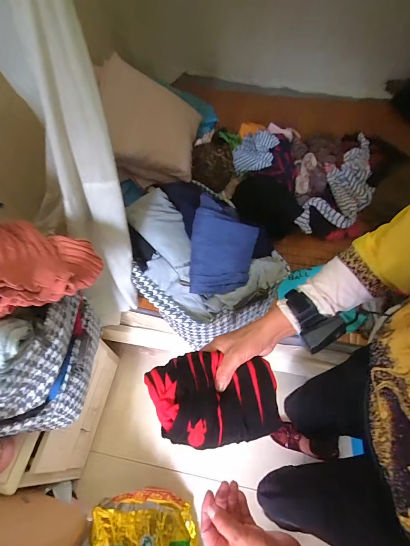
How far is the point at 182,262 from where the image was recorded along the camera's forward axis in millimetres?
733

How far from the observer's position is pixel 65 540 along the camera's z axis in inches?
30.22

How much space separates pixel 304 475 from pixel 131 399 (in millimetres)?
831

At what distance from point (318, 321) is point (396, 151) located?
1150 millimetres

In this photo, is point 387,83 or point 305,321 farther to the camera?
point 387,83

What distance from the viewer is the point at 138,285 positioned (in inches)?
31.60

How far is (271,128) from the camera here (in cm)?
119.9

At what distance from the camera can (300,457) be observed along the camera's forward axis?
3.592 feet

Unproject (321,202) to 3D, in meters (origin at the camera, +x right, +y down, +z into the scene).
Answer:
(0.403, -0.242, 1.031)

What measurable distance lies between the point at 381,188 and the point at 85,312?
116.0 centimetres

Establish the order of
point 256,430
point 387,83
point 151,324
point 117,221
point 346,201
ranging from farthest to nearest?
point 387,83
point 346,201
point 151,324
point 117,221
point 256,430

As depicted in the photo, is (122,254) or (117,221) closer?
(117,221)

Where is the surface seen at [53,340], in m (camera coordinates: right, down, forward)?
(-0.281, 0.125, 0.555)

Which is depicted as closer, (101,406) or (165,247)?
(165,247)

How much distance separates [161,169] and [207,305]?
0.650 meters

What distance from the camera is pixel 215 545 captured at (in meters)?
0.402

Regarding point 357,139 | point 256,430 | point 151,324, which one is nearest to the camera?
point 256,430

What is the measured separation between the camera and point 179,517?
1009 mm

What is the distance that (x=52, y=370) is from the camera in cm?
58.7

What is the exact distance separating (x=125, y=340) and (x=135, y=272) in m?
0.484

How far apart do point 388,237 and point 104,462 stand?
1219 millimetres

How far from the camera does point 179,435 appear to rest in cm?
42.7

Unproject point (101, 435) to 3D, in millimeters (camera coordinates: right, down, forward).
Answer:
(-406, 638, 1169)
